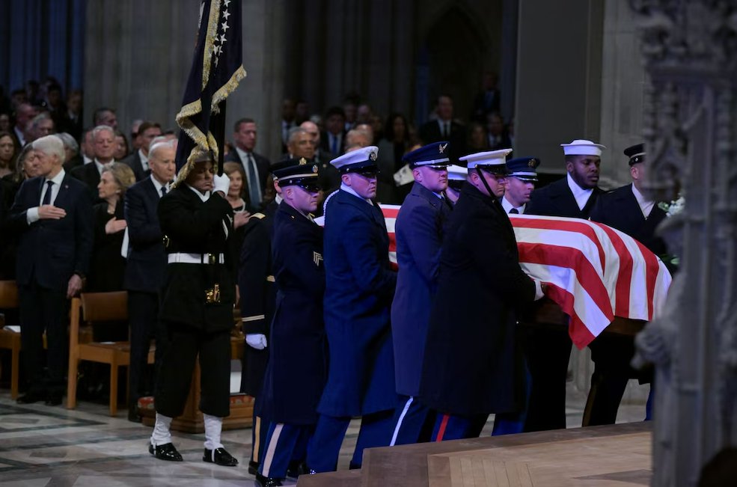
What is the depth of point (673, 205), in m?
14.38
